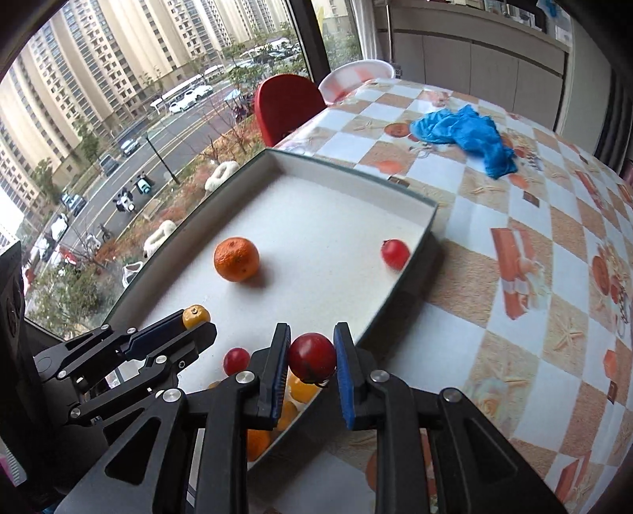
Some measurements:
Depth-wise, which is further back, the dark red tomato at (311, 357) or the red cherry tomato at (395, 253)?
The red cherry tomato lies farther out.
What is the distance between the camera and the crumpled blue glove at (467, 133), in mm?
Depth: 231 mm.
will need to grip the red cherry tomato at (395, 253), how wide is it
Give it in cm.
The red cherry tomato at (395, 253): about 2.4 cm.
